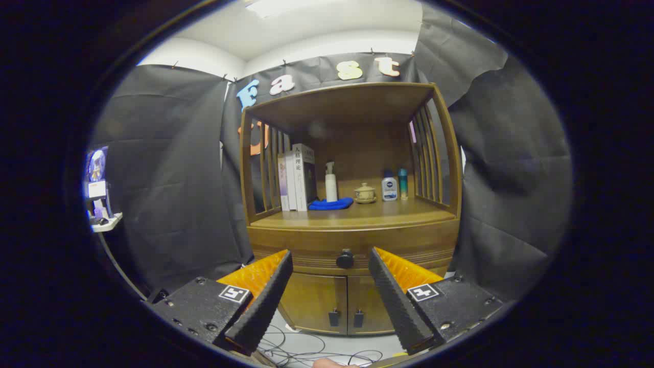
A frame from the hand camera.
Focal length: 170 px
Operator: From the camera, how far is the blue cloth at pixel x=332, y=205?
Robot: 575 mm
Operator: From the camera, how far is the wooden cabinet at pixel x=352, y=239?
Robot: 330 mm
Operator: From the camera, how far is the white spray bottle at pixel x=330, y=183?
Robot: 703 mm
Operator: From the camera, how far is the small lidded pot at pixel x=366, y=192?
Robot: 638 mm
